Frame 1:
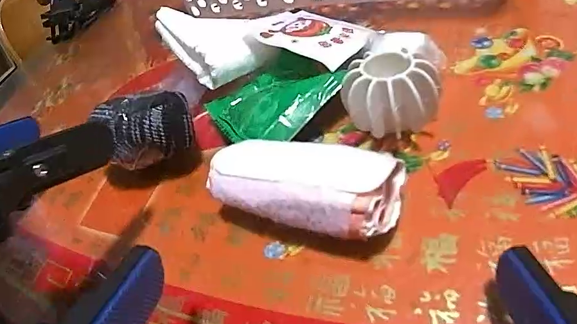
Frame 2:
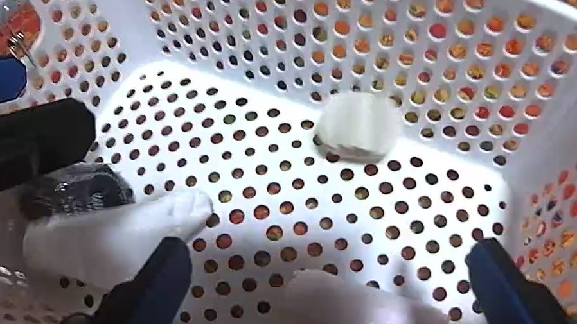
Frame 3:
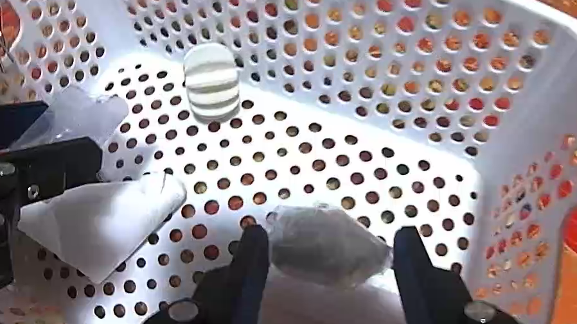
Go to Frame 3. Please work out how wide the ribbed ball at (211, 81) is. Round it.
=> Approximately 3 cm
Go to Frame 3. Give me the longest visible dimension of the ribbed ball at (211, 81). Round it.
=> Approximately 5 cm
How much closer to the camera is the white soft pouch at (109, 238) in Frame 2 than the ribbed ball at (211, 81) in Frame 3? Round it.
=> 4 cm
